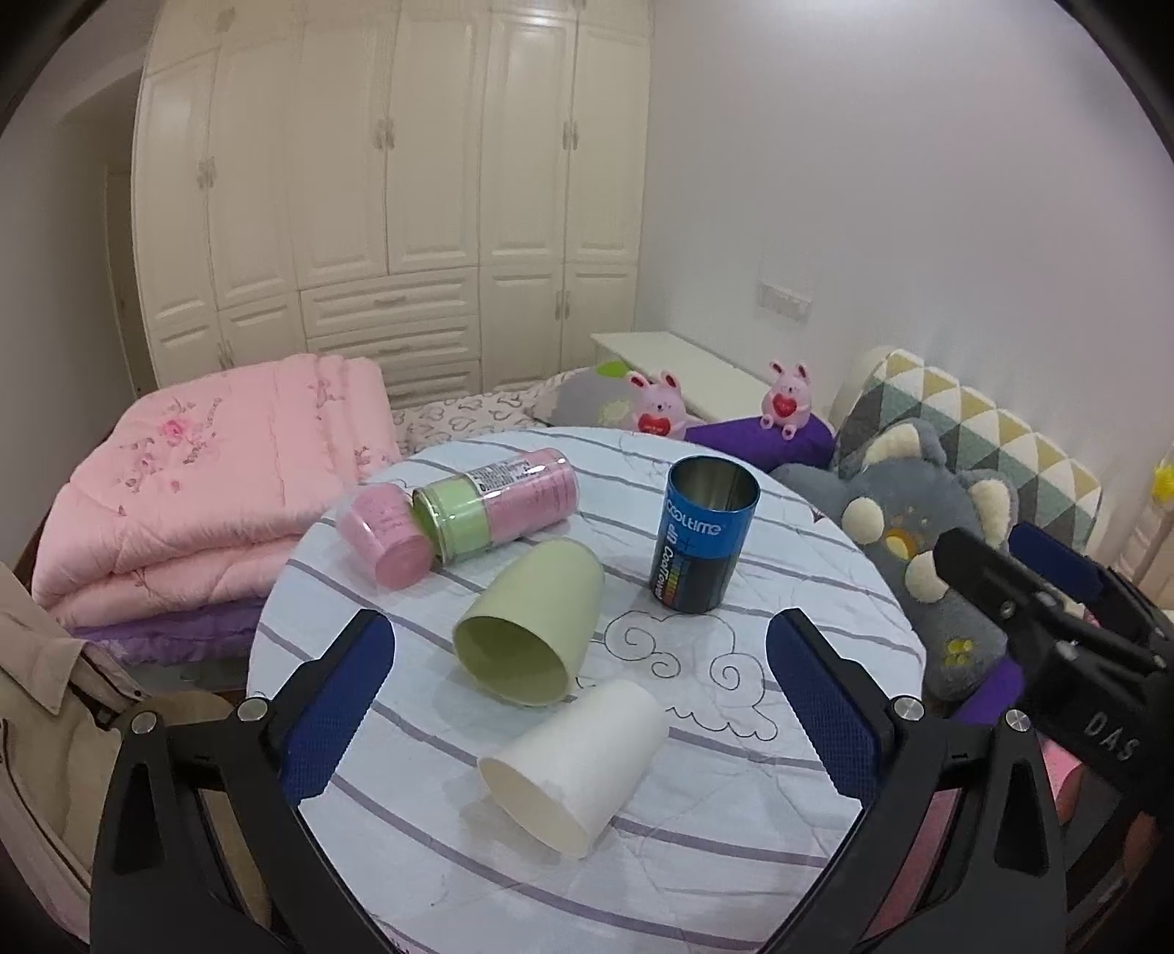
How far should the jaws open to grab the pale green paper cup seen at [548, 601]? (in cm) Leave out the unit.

7.1

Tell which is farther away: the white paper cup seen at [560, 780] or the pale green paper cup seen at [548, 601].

pale green paper cup

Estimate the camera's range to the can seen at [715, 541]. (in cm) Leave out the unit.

28.9

